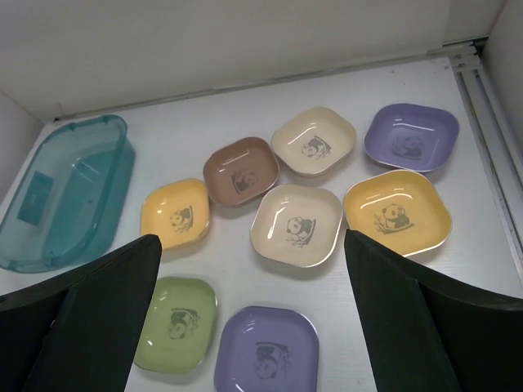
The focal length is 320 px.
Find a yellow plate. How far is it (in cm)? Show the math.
Position in the image: (395, 207)
Opposite edges: (382, 174), (412, 254)
Apparent span = sqrt((412 - 382)**2 + (254 - 174)**2) = 85 px
Physical span ~ 13.7 cm
Distance from the camera = focal length * physical span / apparent span = 320 * 13.7 / 85 = 51.6 cm
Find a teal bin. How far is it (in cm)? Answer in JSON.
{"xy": [62, 216], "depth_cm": 74.1}
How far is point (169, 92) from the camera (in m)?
0.86
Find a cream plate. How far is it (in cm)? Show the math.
Position in the image: (295, 229)
Opposite edges: (257, 212), (336, 235)
Apparent span = sqrt((336 - 257)**2 + (235 - 212)**2) = 82 px
Physical span ~ 14.3 cm
Distance from the camera = focal length * physical span / apparent span = 320 * 14.3 / 82 = 55.8 cm
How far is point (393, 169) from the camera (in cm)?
56.3
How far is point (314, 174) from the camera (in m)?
0.60
